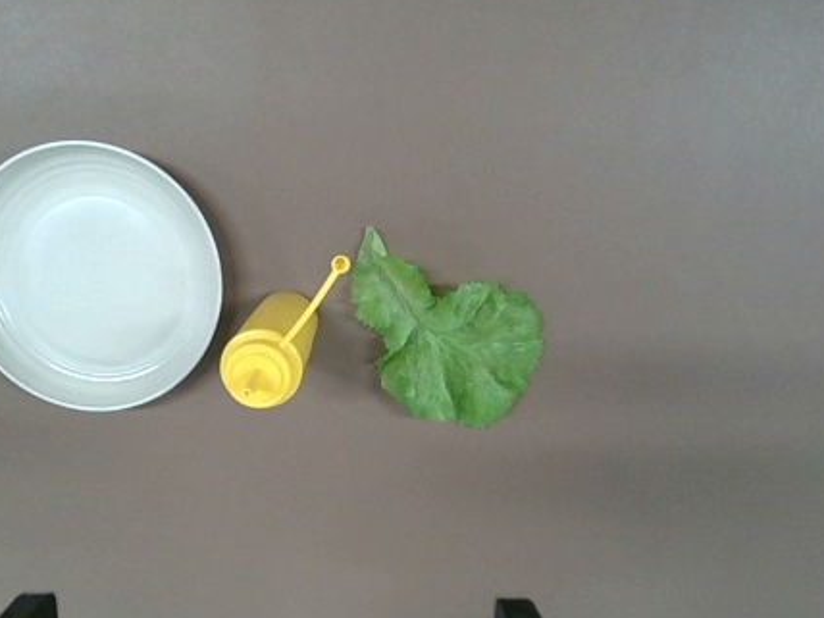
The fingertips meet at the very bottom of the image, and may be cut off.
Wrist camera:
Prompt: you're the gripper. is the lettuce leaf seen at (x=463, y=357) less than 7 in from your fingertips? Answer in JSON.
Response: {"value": false}

